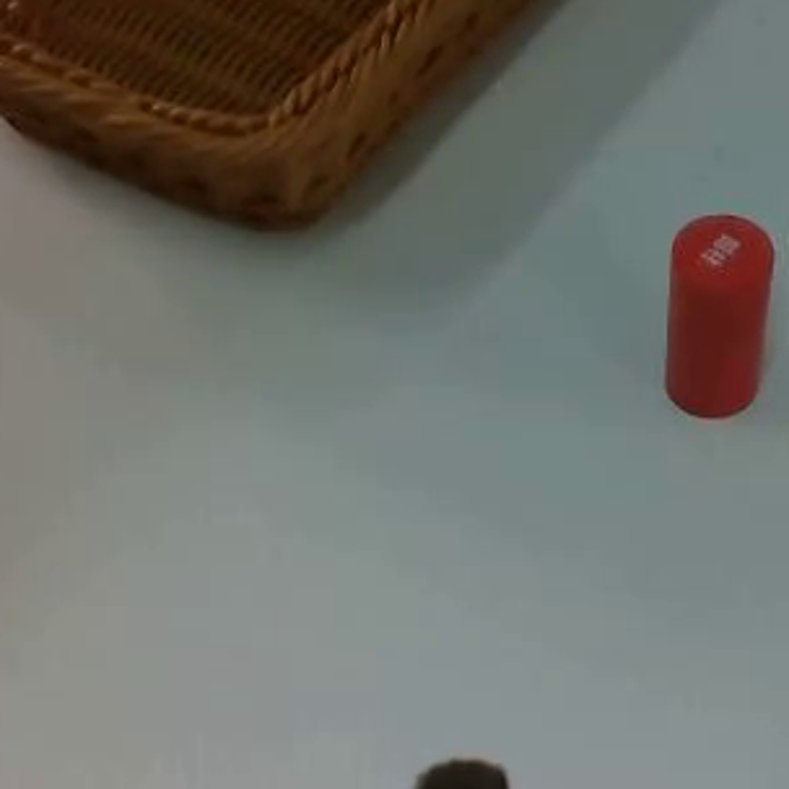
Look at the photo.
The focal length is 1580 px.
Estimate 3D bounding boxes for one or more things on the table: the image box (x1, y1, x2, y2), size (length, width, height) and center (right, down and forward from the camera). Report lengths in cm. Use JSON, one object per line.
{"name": "red cylinder", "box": [667, 215, 776, 418], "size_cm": [2.7, 2.7, 6.0], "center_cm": [9.3, -1.8, 44.8]}

